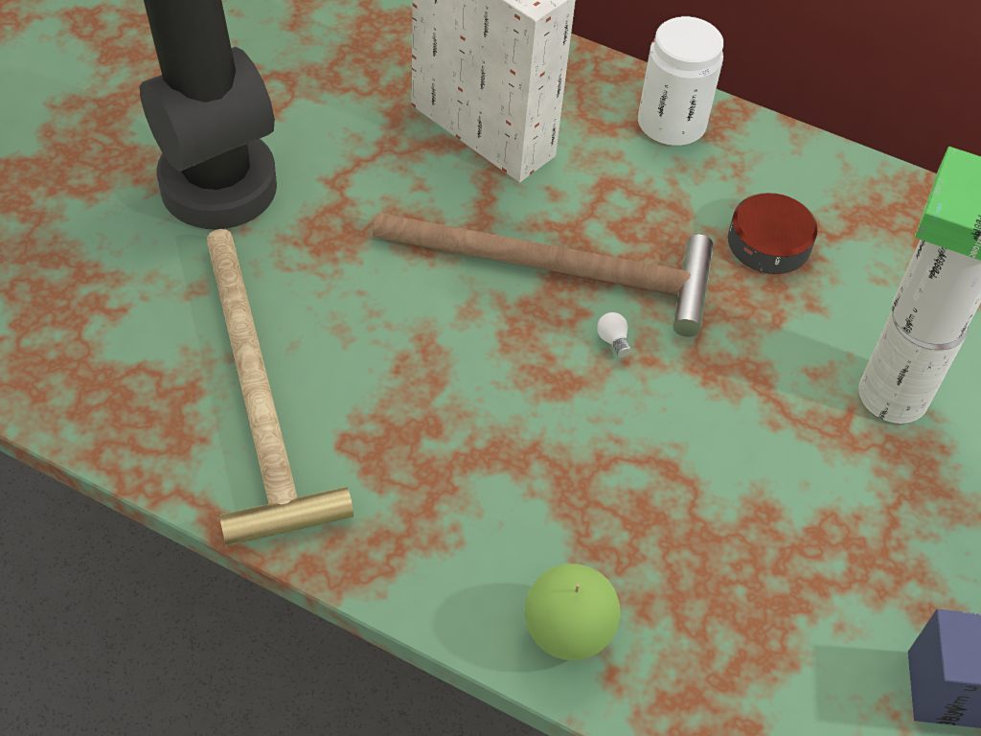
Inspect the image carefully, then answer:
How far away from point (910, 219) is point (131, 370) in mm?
799

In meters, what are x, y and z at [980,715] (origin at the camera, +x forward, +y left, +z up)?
(1.108, -0.387, -0.274)

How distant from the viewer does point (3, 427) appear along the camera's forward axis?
4.094ft

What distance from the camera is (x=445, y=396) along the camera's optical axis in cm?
129.3

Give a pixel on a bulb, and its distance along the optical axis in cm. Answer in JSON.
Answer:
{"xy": [614, 333], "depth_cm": 131.8}

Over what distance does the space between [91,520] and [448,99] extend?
3.426 ft

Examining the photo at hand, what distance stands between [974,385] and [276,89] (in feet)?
2.575

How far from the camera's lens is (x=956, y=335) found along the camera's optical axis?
1194 mm

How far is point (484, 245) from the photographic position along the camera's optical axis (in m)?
1.375

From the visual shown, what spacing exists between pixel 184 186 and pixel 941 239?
2.356 ft

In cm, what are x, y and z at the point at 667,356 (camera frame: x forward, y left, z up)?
(133.4, -16.8, 1.1)

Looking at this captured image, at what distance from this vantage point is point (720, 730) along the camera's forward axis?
43.90 inches

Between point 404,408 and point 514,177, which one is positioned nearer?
point 404,408

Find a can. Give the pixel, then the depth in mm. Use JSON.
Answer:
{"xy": [904, 375], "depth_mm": 1241}

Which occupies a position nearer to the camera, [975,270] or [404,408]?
[975,270]

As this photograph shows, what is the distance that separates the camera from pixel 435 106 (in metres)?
1.486

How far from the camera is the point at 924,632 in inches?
44.24

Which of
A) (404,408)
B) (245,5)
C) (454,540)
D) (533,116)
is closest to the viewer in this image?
(454,540)

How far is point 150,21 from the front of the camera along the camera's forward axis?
4.107ft
